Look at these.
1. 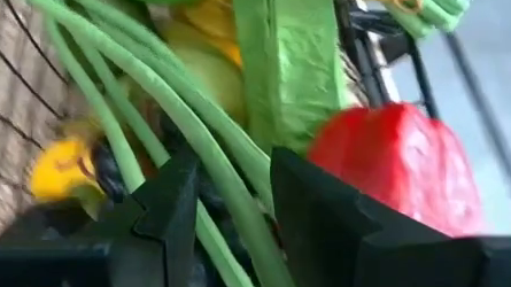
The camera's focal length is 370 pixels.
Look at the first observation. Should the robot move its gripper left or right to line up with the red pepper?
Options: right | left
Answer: right
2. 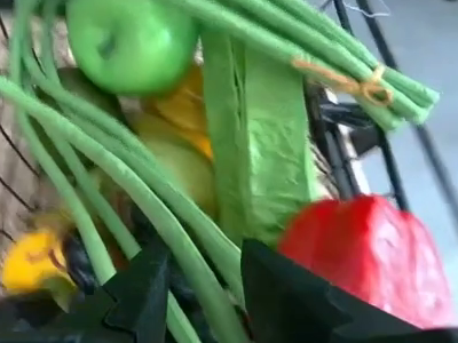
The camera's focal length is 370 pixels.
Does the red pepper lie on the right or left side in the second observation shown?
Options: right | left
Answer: right
